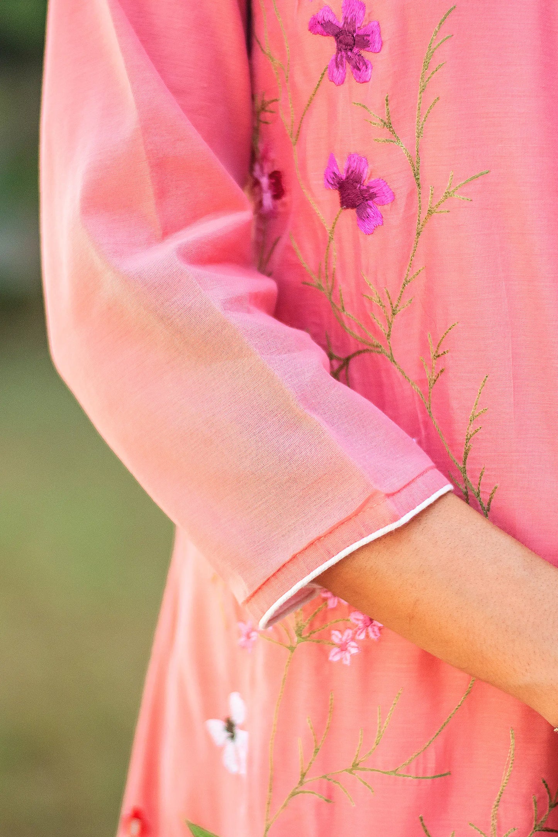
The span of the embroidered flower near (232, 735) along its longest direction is 1.9 inches.
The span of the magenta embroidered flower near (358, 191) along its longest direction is 1.9 inches.
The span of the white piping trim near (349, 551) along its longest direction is 4.7 inches.
